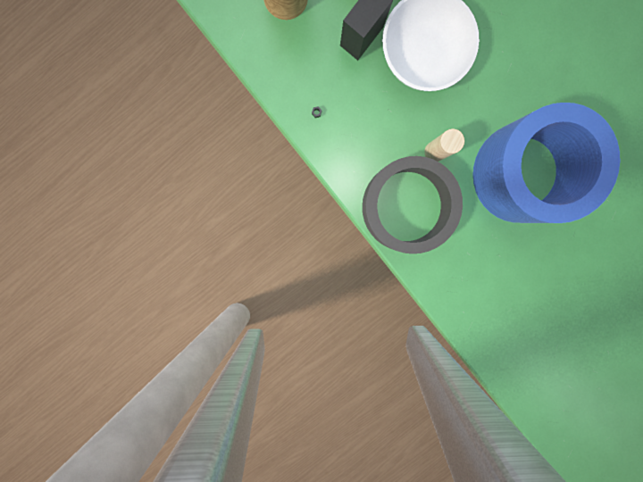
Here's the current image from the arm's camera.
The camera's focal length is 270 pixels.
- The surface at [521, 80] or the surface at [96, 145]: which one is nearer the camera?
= surface at [521, 80]
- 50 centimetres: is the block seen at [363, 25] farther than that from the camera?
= No.
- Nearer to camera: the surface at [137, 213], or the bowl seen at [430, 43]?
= bowl seen at [430, 43]
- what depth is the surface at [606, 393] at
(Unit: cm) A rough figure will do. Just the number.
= 32
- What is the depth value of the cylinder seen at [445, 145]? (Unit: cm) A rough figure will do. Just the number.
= 25
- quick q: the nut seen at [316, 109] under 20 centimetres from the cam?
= No.
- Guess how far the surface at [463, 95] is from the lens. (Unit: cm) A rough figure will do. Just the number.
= 29
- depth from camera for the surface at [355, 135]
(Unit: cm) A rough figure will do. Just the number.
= 29
